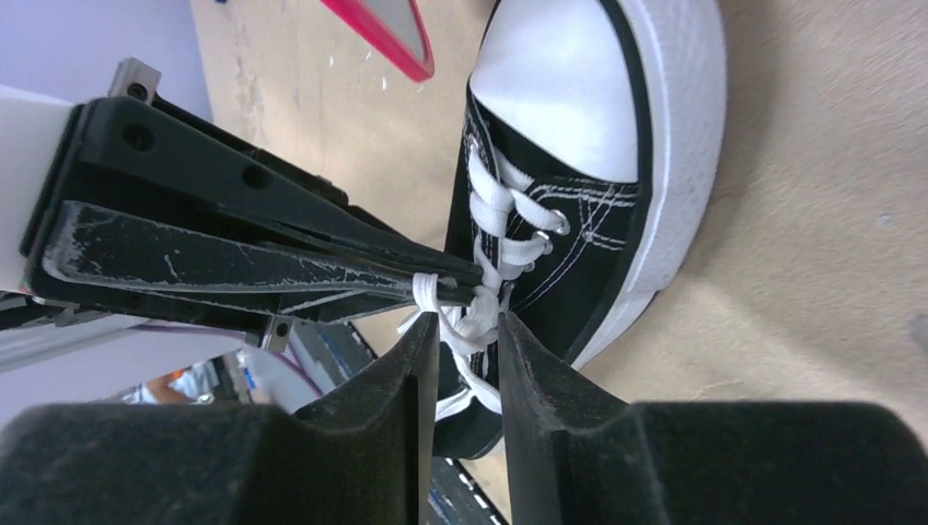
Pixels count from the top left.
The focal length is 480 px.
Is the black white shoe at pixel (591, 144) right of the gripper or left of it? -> right
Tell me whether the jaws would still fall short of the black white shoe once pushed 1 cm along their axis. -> yes
